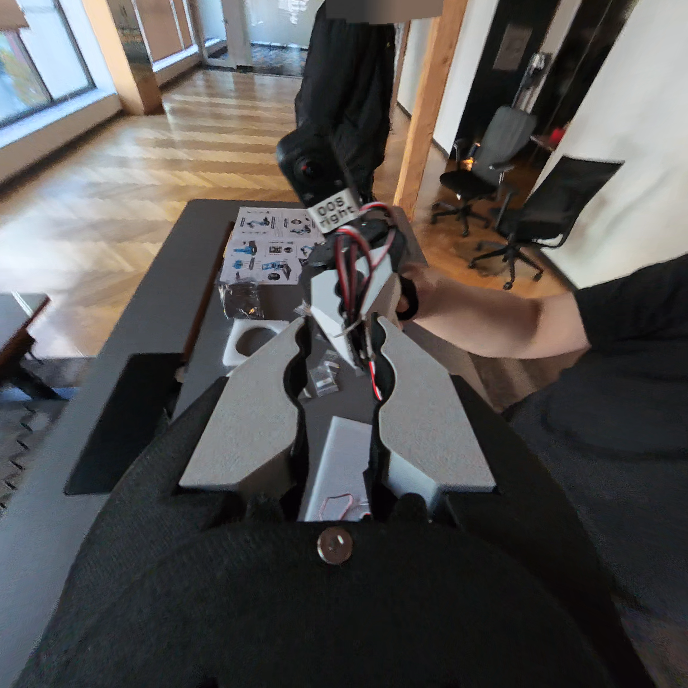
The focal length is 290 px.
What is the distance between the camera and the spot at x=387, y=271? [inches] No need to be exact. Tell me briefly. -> From the lens, the spot at x=387, y=271 is about 7 in away.
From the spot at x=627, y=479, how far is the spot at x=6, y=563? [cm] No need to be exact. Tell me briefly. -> Measured point to point, the spot at x=627, y=479 and the spot at x=6, y=563 are 76 cm apart.
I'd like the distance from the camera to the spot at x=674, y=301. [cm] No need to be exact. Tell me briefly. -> The camera is separated from the spot at x=674, y=301 by 34 cm.
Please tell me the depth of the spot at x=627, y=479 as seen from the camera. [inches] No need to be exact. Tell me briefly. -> From where the picture was taken, the spot at x=627, y=479 is about 14 in away.
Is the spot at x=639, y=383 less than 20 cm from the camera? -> no
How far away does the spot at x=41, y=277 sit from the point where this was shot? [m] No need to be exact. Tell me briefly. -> The z-distance from the camera to the spot at x=41, y=277 is 2.20 m.
